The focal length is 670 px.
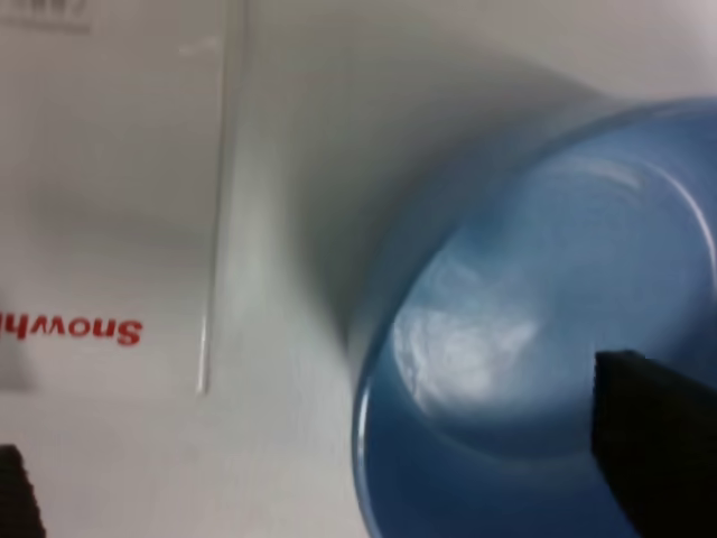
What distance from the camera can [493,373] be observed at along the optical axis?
175 millimetres

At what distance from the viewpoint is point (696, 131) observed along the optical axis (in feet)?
0.513

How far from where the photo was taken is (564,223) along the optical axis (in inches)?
6.46

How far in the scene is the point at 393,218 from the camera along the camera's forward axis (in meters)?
0.160

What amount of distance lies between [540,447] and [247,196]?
0.334 feet

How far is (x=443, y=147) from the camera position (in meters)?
0.155

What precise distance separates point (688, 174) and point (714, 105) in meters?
0.016

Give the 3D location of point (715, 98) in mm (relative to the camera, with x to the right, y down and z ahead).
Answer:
(82, -40, 156)

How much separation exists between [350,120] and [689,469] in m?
0.097

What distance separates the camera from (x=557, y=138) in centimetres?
15.7

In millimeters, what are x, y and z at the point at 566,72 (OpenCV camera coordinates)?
(47, -45, 152)

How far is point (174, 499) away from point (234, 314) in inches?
2.12

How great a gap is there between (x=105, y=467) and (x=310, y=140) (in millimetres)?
98

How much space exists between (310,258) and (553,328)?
65 mm

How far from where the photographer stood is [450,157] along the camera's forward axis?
0.513 feet

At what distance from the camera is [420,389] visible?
17.5 cm

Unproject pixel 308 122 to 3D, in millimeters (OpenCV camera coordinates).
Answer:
(-10, -34, 151)

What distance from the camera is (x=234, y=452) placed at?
0.175 m
